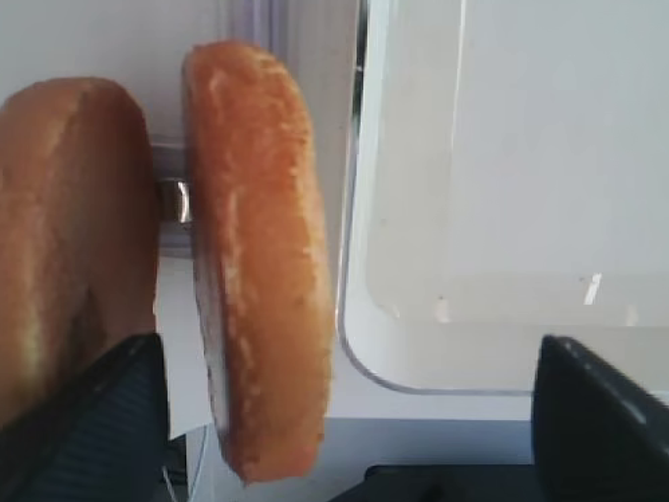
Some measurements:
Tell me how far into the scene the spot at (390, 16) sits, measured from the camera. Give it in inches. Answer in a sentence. From the lens, the spot at (390, 16) is about 6.9 in away.
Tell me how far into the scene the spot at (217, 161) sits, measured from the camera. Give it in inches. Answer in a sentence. From the lens, the spot at (217, 161) is about 4.3 in away.
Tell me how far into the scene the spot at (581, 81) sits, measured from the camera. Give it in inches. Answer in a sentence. From the lens, the spot at (581, 81) is about 7.4 in away.
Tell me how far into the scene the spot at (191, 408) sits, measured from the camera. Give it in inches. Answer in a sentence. From the lens, the spot at (191, 408) is about 9.5 in away.
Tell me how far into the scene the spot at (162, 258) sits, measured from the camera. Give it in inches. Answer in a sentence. From the lens, the spot at (162, 258) is about 8.1 in away.
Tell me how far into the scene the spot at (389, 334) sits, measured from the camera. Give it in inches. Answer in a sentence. From the lens, the spot at (389, 334) is about 8.5 in away.
